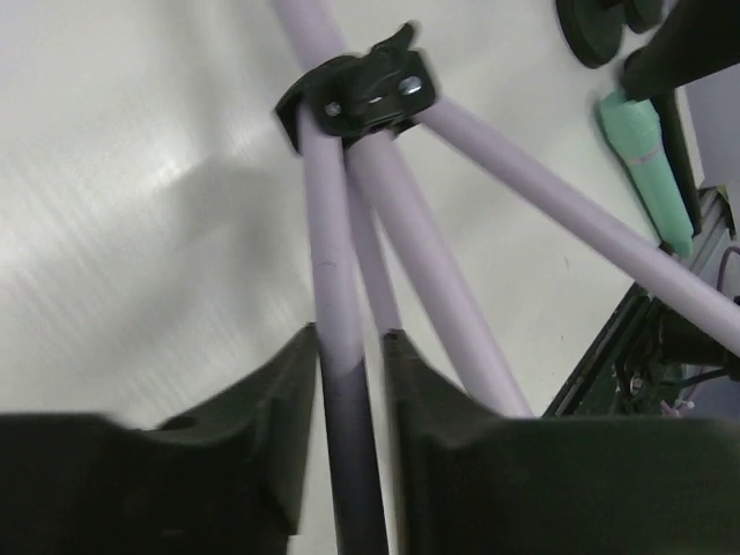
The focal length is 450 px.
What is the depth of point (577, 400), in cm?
41.5
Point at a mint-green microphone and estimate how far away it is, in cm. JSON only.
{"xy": [630, 121], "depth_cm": 42.5}
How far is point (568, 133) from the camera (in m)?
0.414
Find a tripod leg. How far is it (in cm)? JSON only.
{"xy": [712, 312], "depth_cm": 15.3}
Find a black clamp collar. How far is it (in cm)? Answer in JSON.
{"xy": [359, 97], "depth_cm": 14.5}
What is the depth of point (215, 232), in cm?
21.5
